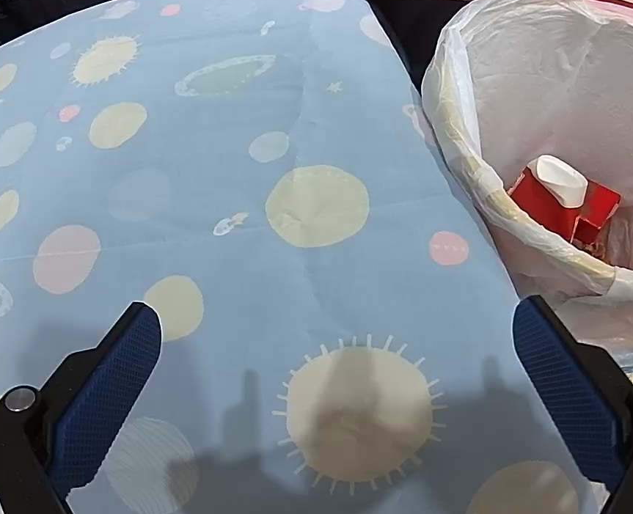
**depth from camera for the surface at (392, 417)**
18.0 cm.

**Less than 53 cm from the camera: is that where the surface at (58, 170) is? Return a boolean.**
True

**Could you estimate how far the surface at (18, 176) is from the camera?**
27.5 cm.

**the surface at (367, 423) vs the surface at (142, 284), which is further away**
The surface at (142, 284).

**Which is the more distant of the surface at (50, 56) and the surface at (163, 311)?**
The surface at (50, 56).

